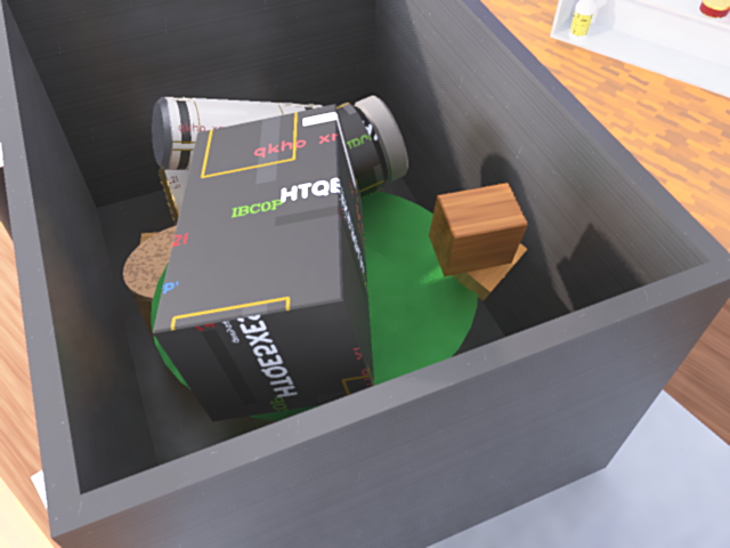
1. Which sits further from the lens, the block at (x=476, y=228) or the box at (x=269, y=270)?
the block
2. Looking at this photo, what's the depth of the spot at (x=527, y=345), in mm?
275 mm
3. What's the depth of the spot at (x=375, y=408) in this frame, in mm?
257 mm
4. Estimate depth: the spot at (x=382, y=392). Give it in mm.
261 mm
5. The spot at (x=46, y=10) or the spot at (x=415, y=389), which one's closer?
the spot at (x=415, y=389)
